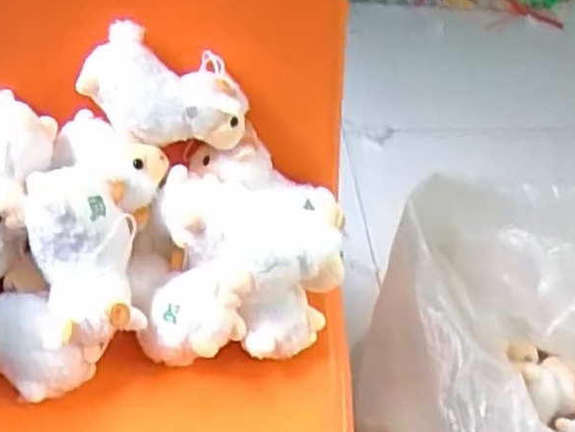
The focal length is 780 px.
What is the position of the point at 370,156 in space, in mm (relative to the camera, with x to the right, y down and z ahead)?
(130, -96, 1283)

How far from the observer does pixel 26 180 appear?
1.814 feet

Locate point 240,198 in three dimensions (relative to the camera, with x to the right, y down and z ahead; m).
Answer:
(-0.036, -0.013, 0.579)

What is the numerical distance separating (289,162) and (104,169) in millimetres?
321

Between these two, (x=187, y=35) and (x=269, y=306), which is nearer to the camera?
(x=269, y=306)

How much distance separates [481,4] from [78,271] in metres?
1.16

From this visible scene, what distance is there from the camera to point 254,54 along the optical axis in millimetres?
741

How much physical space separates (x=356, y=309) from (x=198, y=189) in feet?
2.09

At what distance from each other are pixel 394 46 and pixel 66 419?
1080mm

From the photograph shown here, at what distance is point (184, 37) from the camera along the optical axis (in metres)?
0.72

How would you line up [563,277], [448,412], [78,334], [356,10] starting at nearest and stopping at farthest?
[78,334]
[448,412]
[563,277]
[356,10]

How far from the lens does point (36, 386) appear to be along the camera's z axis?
541 mm

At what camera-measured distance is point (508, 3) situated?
4.928 ft

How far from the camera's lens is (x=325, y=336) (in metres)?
0.63

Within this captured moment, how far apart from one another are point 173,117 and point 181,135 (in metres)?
0.03

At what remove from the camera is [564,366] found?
0.87 meters

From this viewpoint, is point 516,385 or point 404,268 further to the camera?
point 404,268

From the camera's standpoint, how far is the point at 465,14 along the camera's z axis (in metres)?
1.49

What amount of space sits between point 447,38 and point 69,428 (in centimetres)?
113.0

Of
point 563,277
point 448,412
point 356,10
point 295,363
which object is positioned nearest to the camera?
point 295,363

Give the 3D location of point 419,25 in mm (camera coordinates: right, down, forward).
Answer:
(237, -349, 1470)

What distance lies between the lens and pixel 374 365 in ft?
2.74
